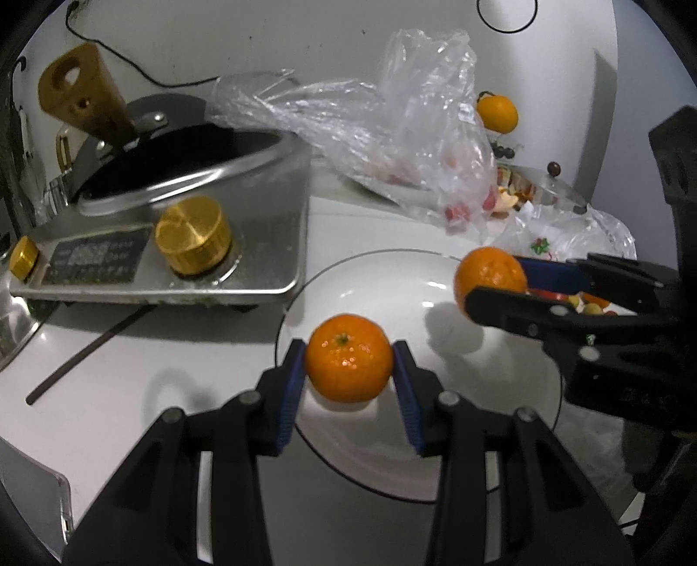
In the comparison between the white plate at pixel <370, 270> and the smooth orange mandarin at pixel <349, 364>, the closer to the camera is the smooth orange mandarin.
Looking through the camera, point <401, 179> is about 12.2 in away.
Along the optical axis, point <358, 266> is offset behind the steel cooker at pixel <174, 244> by 3.6 in.
